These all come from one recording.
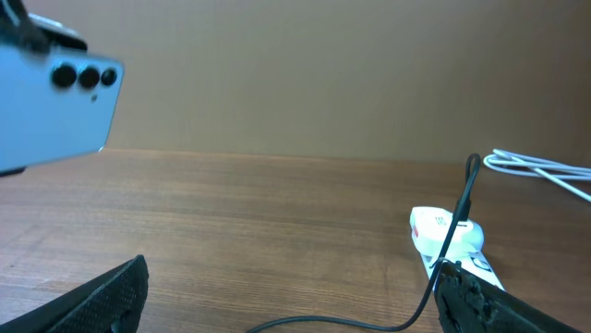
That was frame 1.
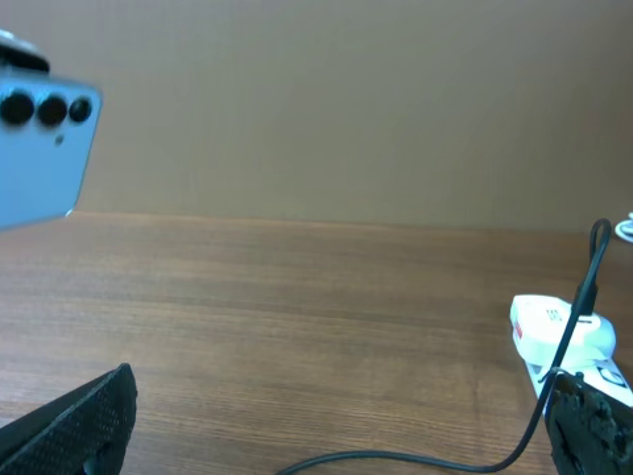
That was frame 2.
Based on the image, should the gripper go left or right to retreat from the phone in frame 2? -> Right
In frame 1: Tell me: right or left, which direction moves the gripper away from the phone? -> Right
